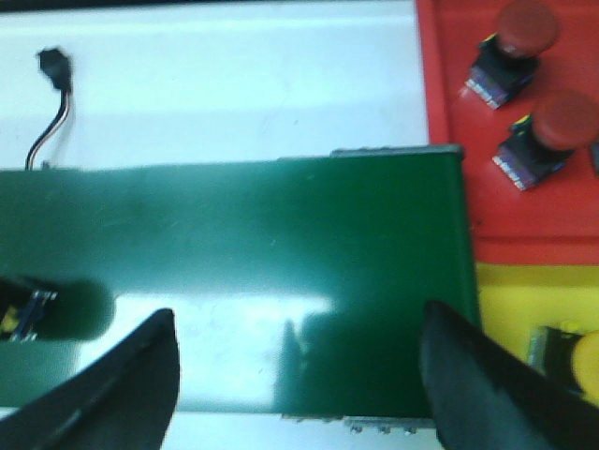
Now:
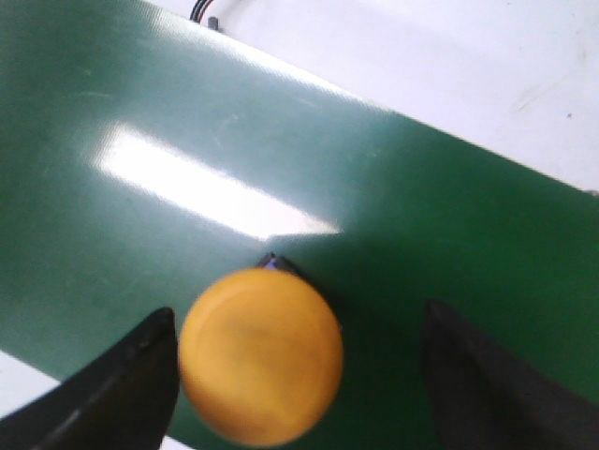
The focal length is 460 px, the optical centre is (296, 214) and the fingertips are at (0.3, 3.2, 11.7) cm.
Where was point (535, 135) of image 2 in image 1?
[280, 141]
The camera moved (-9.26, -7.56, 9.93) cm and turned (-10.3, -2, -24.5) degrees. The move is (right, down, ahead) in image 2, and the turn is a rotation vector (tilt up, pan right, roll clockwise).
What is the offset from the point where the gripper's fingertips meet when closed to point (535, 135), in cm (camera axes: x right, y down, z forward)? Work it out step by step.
Match in image 1: (280, 141)
Lens distortion: small
Without the rotation = (280, 141) rotated by (10.3, 2, 24.5) degrees = (346, 59)
Disparity in x = 346 - 535 = -189 px
Pixels from centre = 346 - 296 = 50 px
Depth = (focal length * move right - pixels from centre * move ahead) / disparity = (460 * (-9.26) - 50 * 9.93) / (-189) = (-4259.6 - 496.5) / (-189) = -4756.1 / (-189) = 25.2 cm
Right of the camera = (x - centre x) * depth / focal length = (535 - 296) * 25.2 / 460 = 13.1 cm
Down from the camera = (y - centre y) * depth / focal length = (135 - 214) * 25.2 / 460 = -4.3 cm
From the fingertips = (right, down, depth) - fingertips = (13.1, -4.3, 25.2) - (0.3, 3.2, 11.7) = (12.8, -7.5, 13.5) cm
Between the fingers? no
